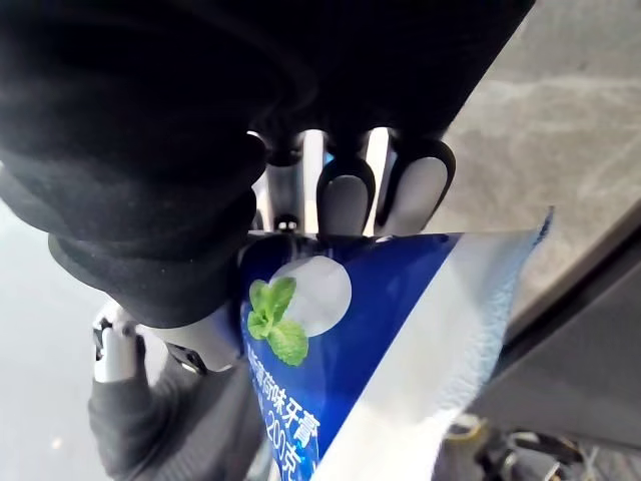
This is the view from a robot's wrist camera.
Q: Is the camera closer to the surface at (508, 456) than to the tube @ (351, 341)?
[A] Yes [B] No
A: B
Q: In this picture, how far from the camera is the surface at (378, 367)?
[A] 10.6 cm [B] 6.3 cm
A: B
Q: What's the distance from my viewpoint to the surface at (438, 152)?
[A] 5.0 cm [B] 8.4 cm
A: B
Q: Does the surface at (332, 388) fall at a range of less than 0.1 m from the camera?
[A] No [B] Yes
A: B
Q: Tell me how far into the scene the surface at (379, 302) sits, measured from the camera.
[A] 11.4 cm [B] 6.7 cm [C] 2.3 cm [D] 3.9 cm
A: B
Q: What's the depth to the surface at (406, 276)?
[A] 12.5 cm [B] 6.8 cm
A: B
